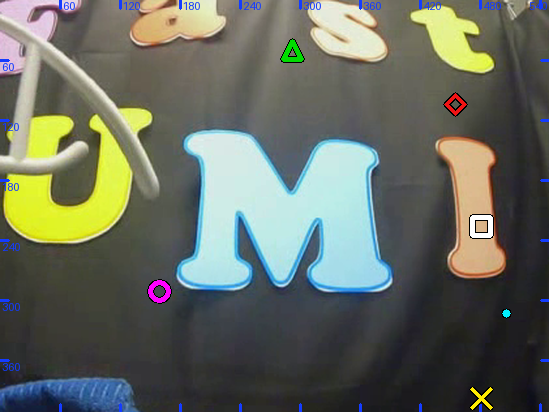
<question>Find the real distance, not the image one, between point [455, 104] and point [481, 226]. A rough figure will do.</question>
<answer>30 centimetres.</answer>
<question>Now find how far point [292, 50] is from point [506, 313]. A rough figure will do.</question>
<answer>72 centimetres.</answer>
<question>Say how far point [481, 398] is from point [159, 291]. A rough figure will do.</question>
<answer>62 centimetres.</answer>
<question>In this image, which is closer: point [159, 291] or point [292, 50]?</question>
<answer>Point [159, 291].</answer>
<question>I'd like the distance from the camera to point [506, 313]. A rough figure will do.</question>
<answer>66 centimetres.</answer>
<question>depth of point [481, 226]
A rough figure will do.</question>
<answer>69 centimetres.</answer>
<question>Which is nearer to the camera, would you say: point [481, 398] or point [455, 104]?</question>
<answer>Point [481, 398].</answer>
